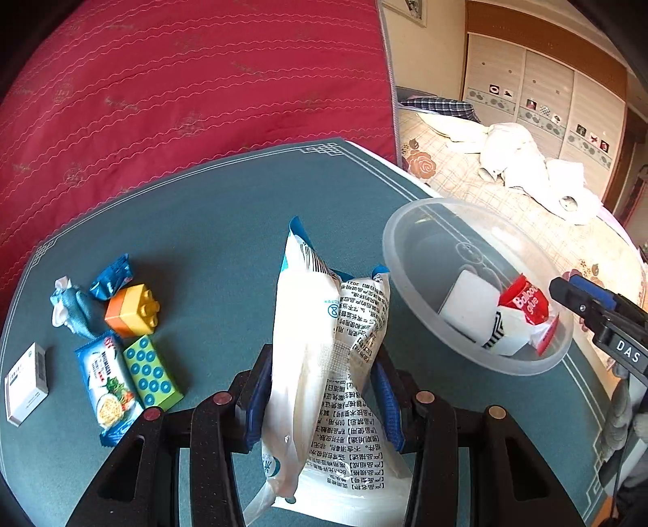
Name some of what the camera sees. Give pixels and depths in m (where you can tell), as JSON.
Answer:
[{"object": "toy blocks", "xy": [134, 310], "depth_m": 0.156}, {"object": "green table", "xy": [211, 227], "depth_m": 0.274}, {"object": "held white packet", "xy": [328, 365], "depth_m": 0.085}, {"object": "clear bowl", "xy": [409, 227]}]

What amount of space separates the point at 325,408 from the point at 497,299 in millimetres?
176

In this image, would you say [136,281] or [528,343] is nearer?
[528,343]

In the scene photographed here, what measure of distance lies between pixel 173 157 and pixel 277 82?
12.26 inches

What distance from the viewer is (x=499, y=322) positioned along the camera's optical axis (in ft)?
0.534

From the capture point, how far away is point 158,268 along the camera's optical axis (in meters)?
0.229

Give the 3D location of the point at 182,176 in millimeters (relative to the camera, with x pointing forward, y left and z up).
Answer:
(376, 263, 202)

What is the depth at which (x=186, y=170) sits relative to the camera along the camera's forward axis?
390mm

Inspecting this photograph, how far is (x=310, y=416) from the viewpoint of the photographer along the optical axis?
0.078m

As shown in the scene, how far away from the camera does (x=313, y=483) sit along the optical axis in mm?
71

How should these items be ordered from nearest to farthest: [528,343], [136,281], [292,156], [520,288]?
[528,343] → [520,288] → [136,281] → [292,156]

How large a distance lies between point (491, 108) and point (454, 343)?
365.5cm

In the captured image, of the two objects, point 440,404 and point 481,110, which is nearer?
point 440,404

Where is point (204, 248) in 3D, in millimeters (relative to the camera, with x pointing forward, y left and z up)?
(249, 133, 41)

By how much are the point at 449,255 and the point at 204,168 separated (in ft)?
1.416

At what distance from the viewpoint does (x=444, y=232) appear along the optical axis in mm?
278

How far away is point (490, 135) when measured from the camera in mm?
722

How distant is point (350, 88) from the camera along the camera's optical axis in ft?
1.812
